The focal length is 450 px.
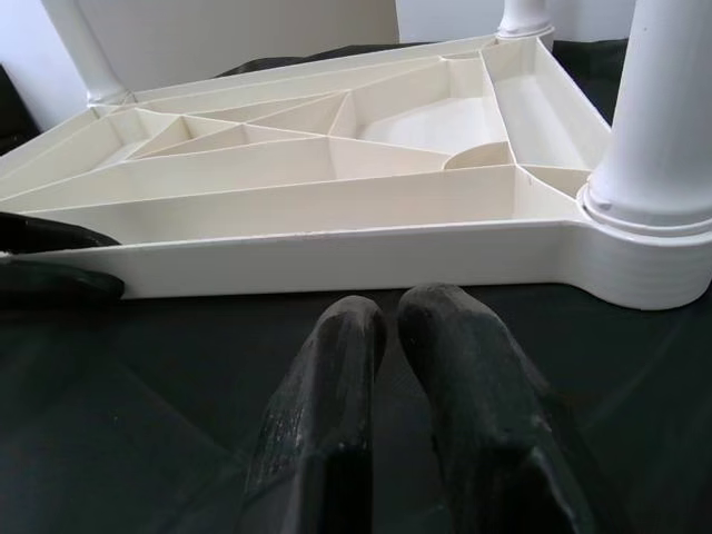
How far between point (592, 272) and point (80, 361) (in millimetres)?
209

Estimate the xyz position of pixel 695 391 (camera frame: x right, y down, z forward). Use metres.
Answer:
(0.098, 0.037, 0.128)

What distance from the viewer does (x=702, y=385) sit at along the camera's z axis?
0.423ft

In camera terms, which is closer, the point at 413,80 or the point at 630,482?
the point at 630,482

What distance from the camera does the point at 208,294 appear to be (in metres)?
0.204

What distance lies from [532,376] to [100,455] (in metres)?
0.150

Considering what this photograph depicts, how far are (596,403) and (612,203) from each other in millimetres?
66

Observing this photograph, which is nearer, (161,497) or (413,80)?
(161,497)

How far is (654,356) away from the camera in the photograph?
139 mm

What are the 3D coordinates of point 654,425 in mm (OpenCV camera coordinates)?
(82, 45, 121)

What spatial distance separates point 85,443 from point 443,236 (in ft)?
0.481

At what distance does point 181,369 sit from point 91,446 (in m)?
0.038

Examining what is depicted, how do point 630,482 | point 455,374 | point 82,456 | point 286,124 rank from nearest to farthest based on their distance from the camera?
point 455,374 < point 630,482 < point 82,456 < point 286,124

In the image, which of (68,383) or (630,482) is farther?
(68,383)

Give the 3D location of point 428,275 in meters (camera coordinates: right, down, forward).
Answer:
(0.030, 0.006, 0.179)

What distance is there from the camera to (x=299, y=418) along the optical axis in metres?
0.061

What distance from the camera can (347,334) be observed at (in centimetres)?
7.5

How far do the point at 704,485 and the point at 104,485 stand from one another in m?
0.168

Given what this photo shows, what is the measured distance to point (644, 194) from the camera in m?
0.144

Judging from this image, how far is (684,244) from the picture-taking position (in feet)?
0.448

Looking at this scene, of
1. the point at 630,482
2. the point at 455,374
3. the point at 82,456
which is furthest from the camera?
the point at 82,456

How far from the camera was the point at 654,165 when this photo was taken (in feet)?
0.447

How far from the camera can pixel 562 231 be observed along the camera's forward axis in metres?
0.157
